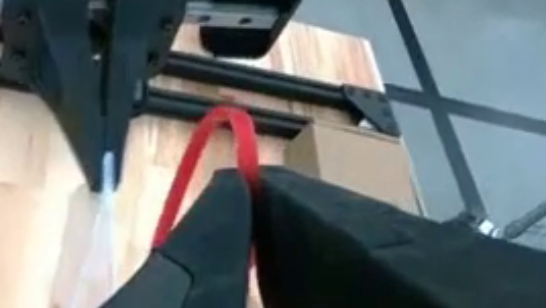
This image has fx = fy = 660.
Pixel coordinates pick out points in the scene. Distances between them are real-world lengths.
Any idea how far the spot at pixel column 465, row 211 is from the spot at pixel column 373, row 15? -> 0.74 m.
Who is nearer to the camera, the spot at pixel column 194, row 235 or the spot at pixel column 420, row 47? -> The spot at pixel column 194, row 235.
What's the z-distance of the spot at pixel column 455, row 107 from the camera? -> 2.17 m.
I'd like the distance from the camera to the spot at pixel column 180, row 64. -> 0.66 m.
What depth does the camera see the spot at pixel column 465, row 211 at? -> 1.90 m.
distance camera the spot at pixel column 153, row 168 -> 0.60 m.
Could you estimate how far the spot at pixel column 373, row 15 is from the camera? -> 2.27 m.
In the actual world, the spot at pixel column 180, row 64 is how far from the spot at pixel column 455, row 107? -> 1.66 m.
